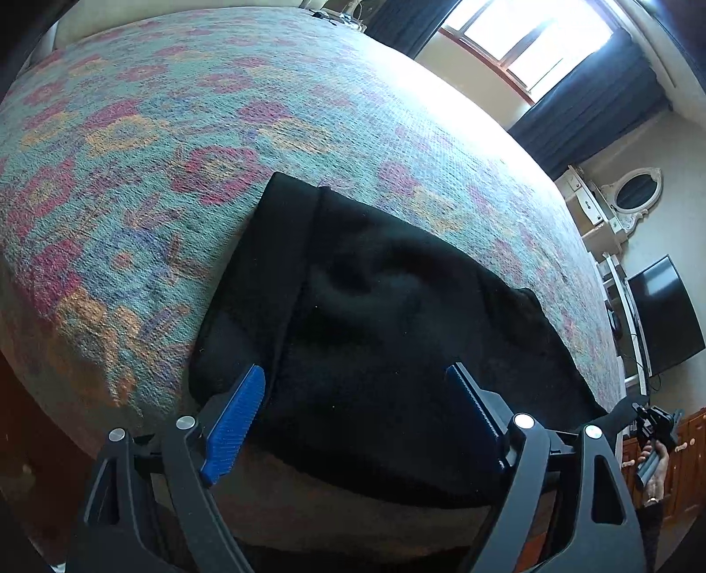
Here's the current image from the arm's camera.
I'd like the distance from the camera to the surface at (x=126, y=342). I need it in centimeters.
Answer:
10.8 centimeters
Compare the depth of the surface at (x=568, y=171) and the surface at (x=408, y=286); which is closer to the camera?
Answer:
The surface at (x=408, y=286)
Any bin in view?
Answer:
No
